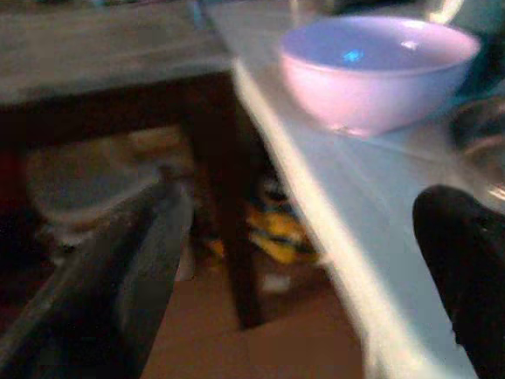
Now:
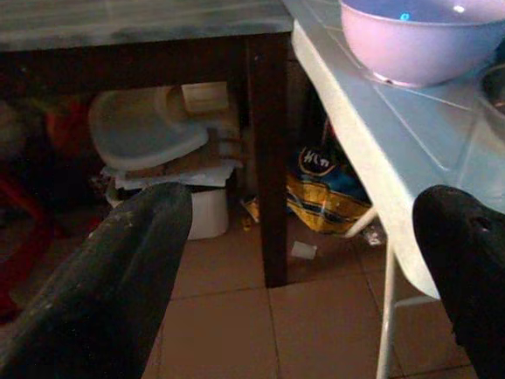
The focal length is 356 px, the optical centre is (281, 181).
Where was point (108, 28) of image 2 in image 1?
[21, 84]
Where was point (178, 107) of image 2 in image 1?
[124, 147]
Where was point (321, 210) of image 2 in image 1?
[290, 240]
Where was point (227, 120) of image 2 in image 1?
[180, 156]
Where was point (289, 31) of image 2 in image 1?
[231, 71]
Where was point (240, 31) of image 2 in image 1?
[177, 75]
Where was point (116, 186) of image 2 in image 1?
[60, 243]
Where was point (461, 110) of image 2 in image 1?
[425, 161]
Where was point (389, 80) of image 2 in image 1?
[341, 129]
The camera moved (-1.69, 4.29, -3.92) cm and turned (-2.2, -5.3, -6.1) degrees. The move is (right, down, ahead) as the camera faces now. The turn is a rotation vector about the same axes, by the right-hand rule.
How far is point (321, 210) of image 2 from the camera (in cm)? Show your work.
In image 1: (290, 240)
Lens distortion: small
With the camera's turn undone = (290, 240) rotated by (2.2, 5.3, 6.1) degrees = (317, 229)
Shift in y = 229 - 210 = 19 px
Pixels from centre = 229 - 181 = 48 px
Depth = (focal length · move down - pixels from centre · move ahead) / shift = (356 · 4.29 - 48 · (-3.92)) / 19 = (1527.24 - (-188.16)) / 19 = 1715.4 / 19 = 90.3 cm
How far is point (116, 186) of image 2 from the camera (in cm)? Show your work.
In image 1: (60, 243)
Lens distortion: small
With the camera's turn undone = (60, 243) rotated by (2.2, 5.3, 6.1) degrees = (100, 205)
Shift in y = 205 - 186 = 19 px
Pixels from centre = 205 - 181 = 24 px
Depth = (focal length · move down - pixels from centre · move ahead) / shift = (356 · 4.29 - 24 · (-3.92)) / 19 = (1527.24 - (-94.08)) / 19 = 1621.32 / 19 = 85.3 cm
